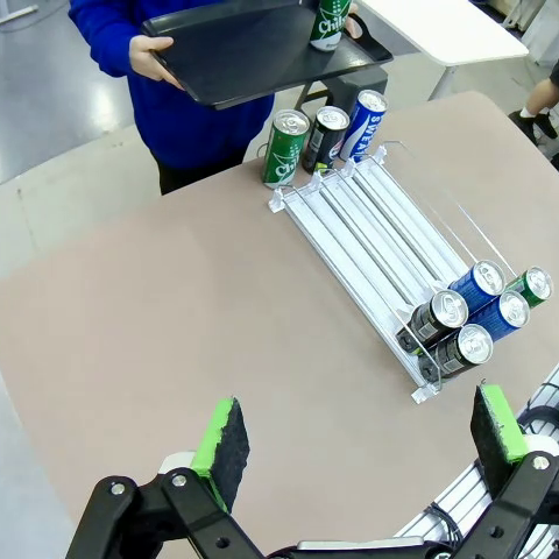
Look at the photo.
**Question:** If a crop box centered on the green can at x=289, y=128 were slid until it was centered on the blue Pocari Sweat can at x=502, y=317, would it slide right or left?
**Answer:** right

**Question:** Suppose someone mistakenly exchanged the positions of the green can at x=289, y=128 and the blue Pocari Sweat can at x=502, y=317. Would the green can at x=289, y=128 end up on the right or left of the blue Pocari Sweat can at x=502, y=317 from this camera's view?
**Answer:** right

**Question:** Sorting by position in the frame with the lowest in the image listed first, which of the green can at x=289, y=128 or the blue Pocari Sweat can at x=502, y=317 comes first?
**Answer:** the blue Pocari Sweat can

